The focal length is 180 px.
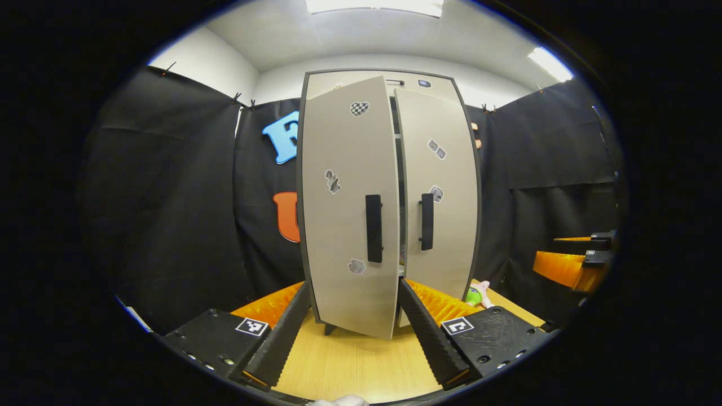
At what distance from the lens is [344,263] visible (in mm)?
399

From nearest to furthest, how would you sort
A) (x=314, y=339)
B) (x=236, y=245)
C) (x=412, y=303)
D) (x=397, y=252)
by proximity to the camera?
(x=412, y=303)
(x=397, y=252)
(x=314, y=339)
(x=236, y=245)

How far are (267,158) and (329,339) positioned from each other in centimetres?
113.9

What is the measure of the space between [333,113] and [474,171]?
1.320 ft

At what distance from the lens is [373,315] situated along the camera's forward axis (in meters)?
0.36

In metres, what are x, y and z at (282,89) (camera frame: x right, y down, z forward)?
(-0.585, -1.001, 0.998)

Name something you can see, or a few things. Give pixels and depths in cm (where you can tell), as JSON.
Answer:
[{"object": "tall shoe cabinet", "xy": [389, 197], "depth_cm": 33.6}, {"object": "light wooden counter", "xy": [350, 366]}, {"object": "black bar handle", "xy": [373, 228], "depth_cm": 35.1}]

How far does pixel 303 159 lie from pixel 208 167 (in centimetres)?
74.2

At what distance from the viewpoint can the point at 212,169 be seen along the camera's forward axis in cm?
74.1

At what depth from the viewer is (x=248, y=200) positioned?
97.6cm

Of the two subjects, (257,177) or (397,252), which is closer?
(397,252)

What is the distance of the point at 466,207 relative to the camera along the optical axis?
0.39 metres

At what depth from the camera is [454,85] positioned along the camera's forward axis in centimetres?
40.8

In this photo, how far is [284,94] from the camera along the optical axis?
996 mm

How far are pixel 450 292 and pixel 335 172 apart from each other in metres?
0.47

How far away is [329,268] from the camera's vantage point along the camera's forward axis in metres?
0.42

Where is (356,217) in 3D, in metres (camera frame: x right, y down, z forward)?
(-0.007, 0.029, 0.377)

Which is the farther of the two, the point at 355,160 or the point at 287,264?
the point at 287,264
